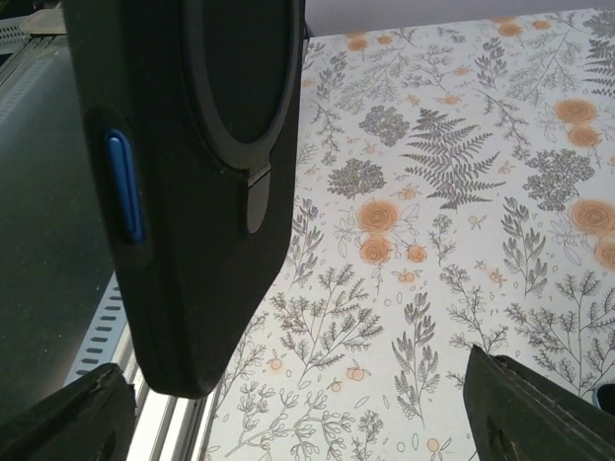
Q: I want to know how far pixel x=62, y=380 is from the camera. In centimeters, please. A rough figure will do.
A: 38 cm
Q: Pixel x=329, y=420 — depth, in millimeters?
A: 327 mm
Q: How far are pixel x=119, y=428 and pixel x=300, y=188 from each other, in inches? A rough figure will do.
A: 16 in
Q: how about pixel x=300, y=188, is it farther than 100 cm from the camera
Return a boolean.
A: False
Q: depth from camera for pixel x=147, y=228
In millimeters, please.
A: 70 mm
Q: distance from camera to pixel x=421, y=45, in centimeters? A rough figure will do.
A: 59 cm
